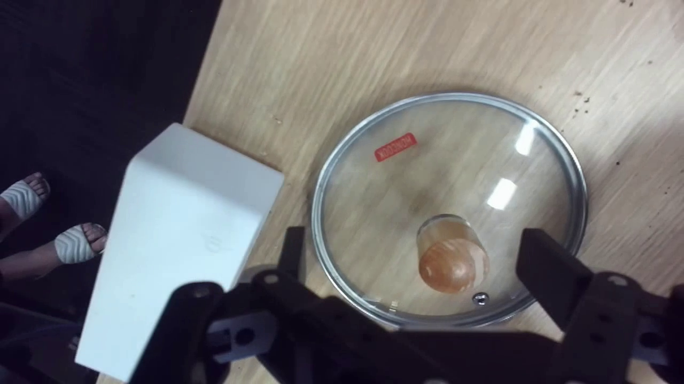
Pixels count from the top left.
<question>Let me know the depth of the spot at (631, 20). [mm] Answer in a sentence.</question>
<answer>From the viewpoint of this photo, the spot at (631, 20) is 201 millimetres away.</answer>
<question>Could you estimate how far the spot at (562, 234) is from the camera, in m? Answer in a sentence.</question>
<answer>Relative to the camera, the spot at (562, 234) sits at a depth of 0.248 metres.</answer>
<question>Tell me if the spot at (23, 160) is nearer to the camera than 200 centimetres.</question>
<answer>yes</answer>
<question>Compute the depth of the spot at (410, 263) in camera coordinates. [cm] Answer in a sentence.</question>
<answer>Looking through the camera, the spot at (410, 263) is about 26.9 centimetres away.</answer>
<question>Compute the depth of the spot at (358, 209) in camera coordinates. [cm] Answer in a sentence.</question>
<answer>The camera is separated from the spot at (358, 209) by 25.7 centimetres.</answer>
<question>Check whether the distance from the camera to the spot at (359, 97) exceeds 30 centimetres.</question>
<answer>no</answer>
